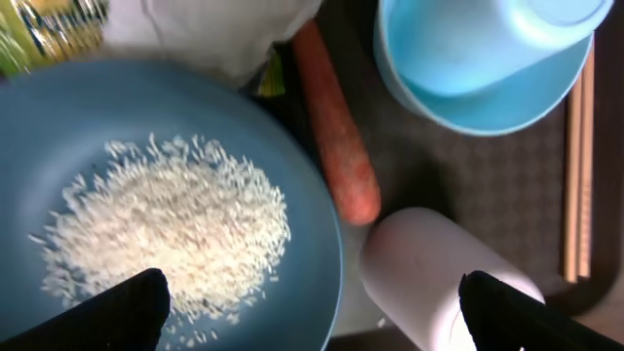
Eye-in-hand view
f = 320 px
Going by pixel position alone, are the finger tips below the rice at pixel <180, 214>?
yes
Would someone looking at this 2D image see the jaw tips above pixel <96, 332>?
yes
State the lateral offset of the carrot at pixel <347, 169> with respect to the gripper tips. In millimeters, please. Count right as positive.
20
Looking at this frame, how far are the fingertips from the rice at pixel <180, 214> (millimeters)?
119
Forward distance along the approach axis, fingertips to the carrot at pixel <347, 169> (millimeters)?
91
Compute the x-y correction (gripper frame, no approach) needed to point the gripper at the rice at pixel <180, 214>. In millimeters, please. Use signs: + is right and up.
(-77, -29)
